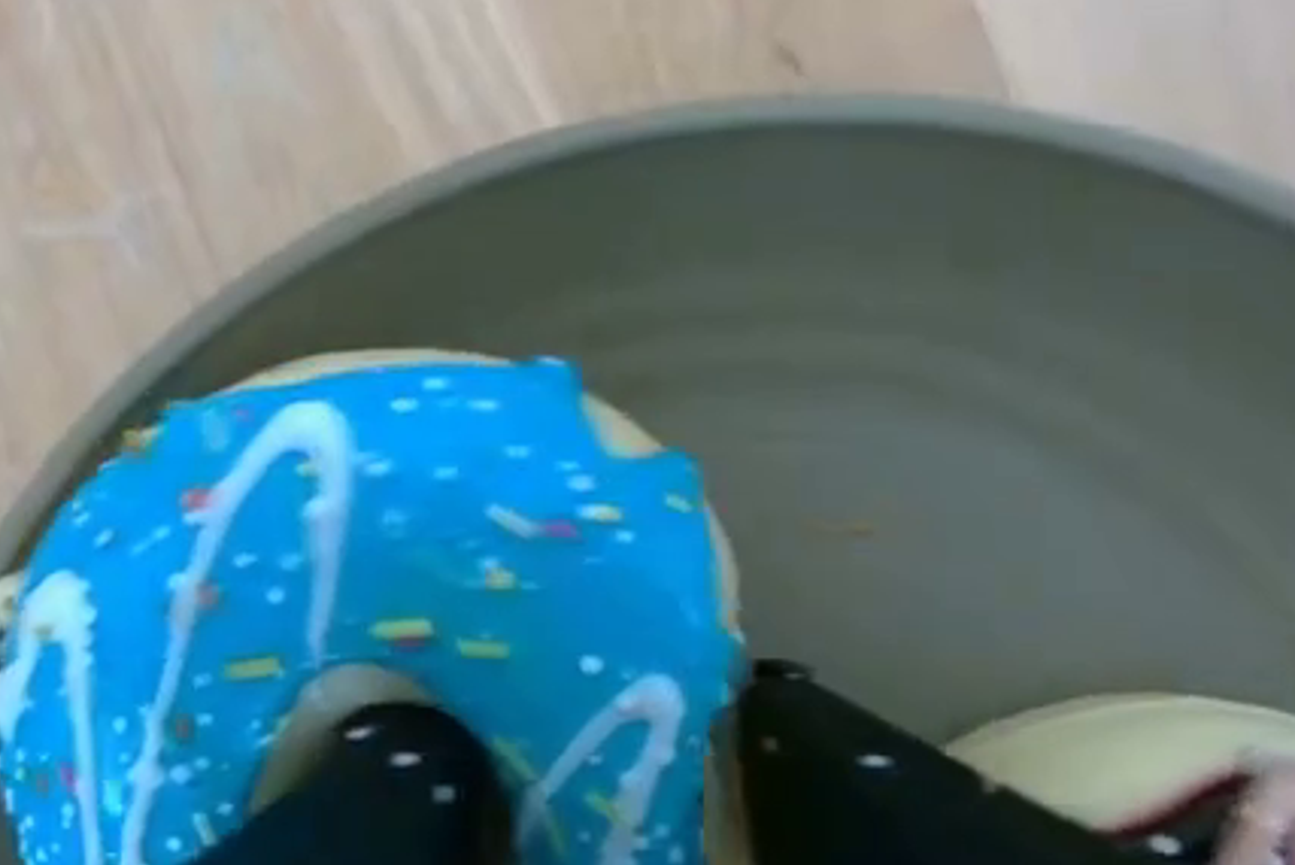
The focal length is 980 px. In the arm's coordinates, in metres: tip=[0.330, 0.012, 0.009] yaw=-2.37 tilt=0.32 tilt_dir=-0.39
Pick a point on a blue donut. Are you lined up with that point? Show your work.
Blue donut: at (383, 514)
Where the gripper would land: (608, 695)
Error right in the picture ~ -0.020 m
Error up in the picture ~ 0.021 m
Picture right, in the arm's axes = (cos(yaw), sin(yaw)) = (cos(-2.37), sin(-2.37)) = (-0.717, -0.697)
Picture up, in the arm's axes = (-sin(yaw), cos(yaw)) = (0.697, -0.717)
Move = error right * picture right + error up * picture up = -0.020 * (-0.717, -0.697) + 0.021 * (0.697, -0.717) = (0.029, -0.001) m
Target = tip + move = (0.330, 0.012) + (0.029, -0.001) = (0.359, 0.011) m
Distance to move = sqrt(0.029**2 + (-0.001)**2) = 0.029 m
Lined up (within 0.02 m)? 0.029 >= 0.02, so no
